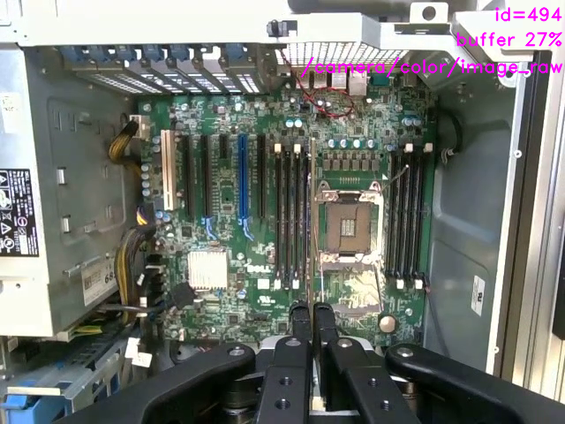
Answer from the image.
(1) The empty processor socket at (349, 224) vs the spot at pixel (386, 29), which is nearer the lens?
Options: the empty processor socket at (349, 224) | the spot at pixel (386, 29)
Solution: the spot at pixel (386, 29)
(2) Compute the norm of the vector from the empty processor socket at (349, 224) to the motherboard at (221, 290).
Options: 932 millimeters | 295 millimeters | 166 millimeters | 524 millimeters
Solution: 166 millimeters
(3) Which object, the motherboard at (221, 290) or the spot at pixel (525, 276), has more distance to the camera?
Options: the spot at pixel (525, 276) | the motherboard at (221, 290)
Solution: the motherboard at (221, 290)
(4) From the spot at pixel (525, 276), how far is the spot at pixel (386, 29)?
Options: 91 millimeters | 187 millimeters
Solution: 187 millimeters
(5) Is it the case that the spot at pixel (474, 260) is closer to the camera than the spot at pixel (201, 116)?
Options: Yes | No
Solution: Yes
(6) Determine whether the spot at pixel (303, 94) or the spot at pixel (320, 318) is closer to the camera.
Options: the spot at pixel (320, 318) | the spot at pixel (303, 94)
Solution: the spot at pixel (320, 318)
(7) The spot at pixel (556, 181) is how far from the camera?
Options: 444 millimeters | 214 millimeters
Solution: 214 millimeters
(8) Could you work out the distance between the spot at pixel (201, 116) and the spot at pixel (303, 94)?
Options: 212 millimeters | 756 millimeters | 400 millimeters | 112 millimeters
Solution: 112 millimeters
